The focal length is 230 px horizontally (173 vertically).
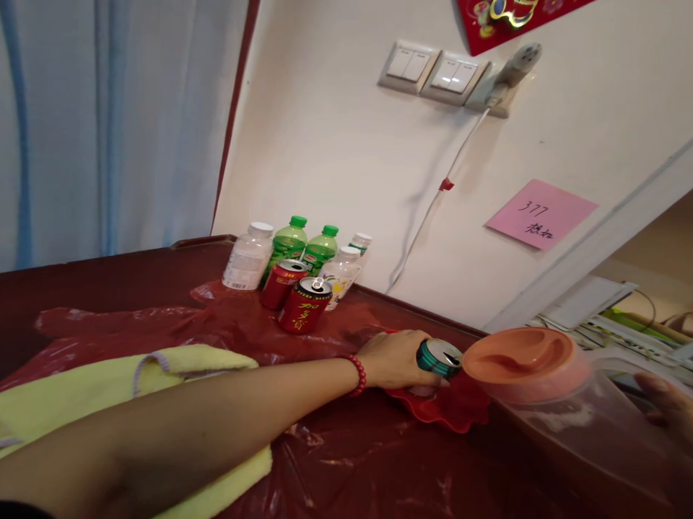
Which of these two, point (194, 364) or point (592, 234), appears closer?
point (194, 364)

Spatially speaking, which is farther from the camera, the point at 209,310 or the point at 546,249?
the point at 546,249

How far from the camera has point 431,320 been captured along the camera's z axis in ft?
1.834

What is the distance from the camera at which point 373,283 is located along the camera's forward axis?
1.987 feet

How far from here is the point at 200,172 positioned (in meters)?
0.493

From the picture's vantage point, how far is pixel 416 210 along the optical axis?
0.503m

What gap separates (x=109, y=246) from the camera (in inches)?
17.62

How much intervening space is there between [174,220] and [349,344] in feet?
1.665

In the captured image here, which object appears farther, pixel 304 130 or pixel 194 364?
pixel 304 130

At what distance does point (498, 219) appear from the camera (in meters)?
0.474

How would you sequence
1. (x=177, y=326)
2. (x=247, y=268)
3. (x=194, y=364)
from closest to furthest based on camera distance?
(x=194, y=364)
(x=177, y=326)
(x=247, y=268)

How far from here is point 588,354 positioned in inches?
8.56

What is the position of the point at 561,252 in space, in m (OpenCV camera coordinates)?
(0.462, -0.020, 0.474)

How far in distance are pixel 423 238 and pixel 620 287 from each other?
0.479 meters

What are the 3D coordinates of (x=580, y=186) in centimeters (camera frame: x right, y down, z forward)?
(44.9, -18.3, 42.1)

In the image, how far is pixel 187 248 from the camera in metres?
0.559

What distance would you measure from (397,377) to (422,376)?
37 millimetres

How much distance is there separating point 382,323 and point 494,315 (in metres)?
0.309

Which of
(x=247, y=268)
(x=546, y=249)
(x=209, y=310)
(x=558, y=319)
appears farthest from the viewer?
(x=558, y=319)

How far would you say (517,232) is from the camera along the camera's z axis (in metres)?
0.474

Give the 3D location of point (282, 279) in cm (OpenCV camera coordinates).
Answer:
(-10.8, 4.5, 38.8)

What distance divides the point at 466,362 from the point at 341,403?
0.565ft

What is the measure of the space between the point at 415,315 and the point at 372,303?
0.116m
